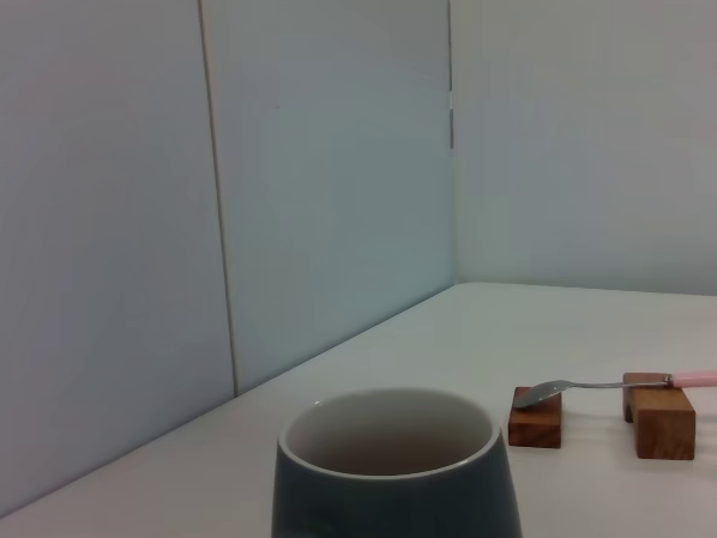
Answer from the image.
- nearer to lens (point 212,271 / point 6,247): Point 6,247.
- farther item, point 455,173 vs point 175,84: Point 455,173.
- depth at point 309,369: 23.2 inches.
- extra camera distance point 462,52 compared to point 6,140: 17.3 inches.
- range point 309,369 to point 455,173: 14.0 inches.
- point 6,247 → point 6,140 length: 2.1 inches.
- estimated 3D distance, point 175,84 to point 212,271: 5.0 inches.
